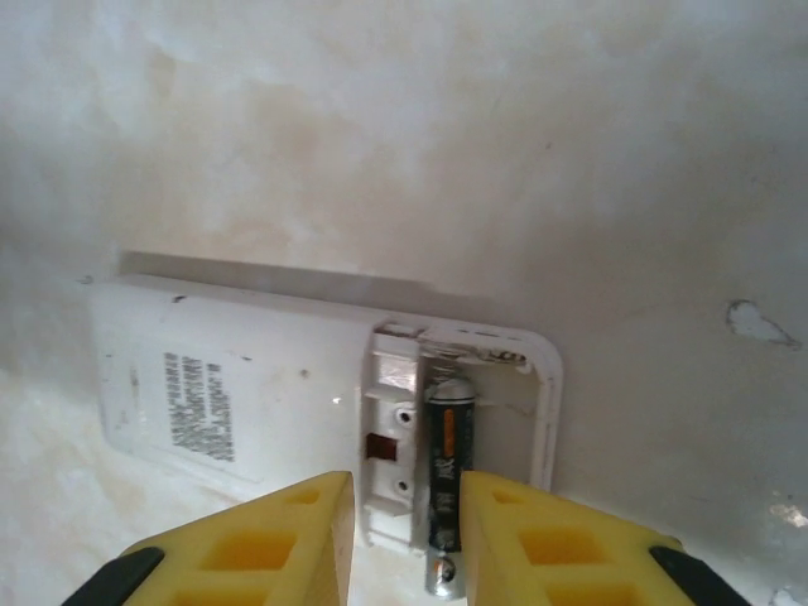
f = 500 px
What is the lateral distance, with direction, from the gripper tips to the battery near (x=450, y=397)?
Right 0.009 metres.
What's the camera's distance to the battery near (x=450, y=397)?
a: 0.050 metres b: 0.099 metres c: 0.070 metres
b
Say whether I should move up or down, in my camera's view, to point at the battery near (x=450, y=397).
a: down b: up
b
